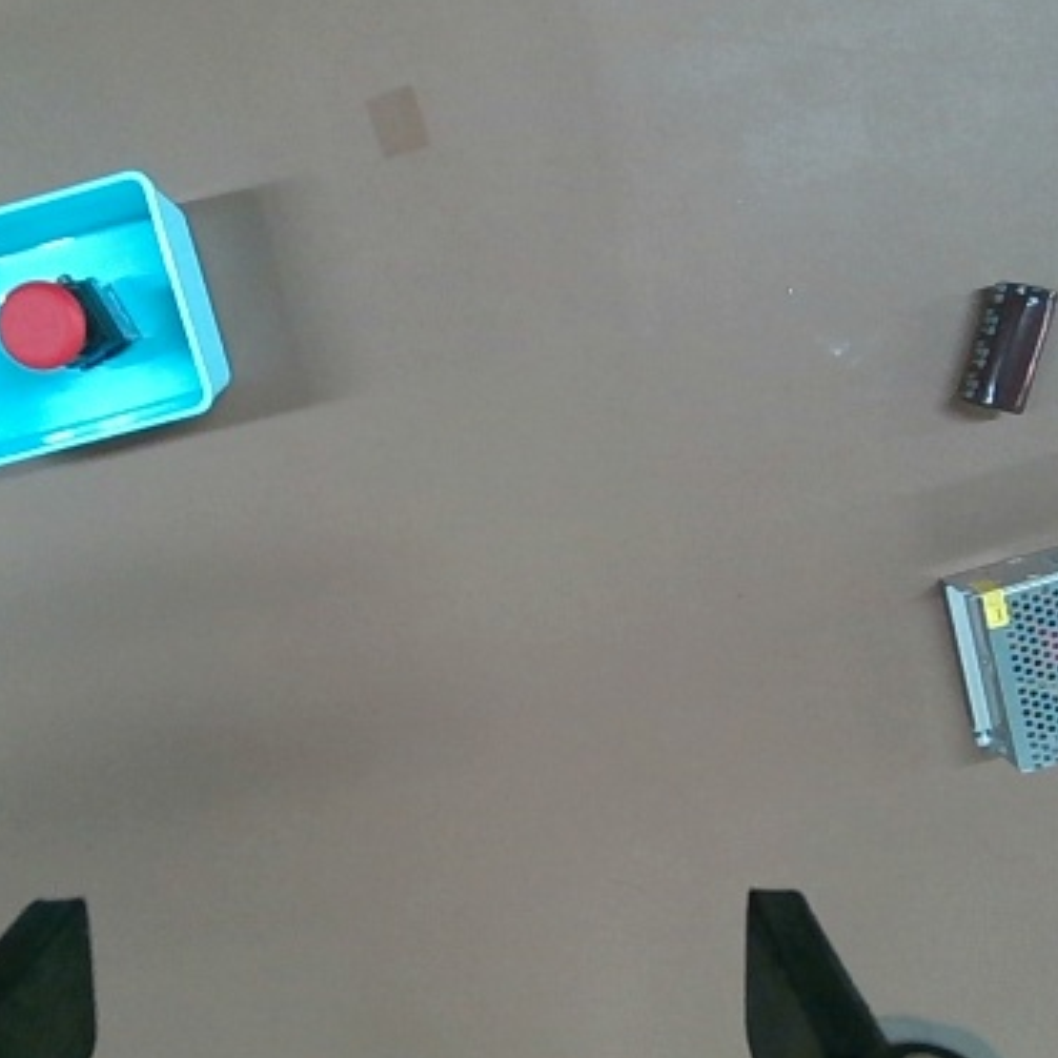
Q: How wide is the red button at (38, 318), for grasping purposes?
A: 0.038 meters
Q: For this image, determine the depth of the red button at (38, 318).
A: 0.478 meters
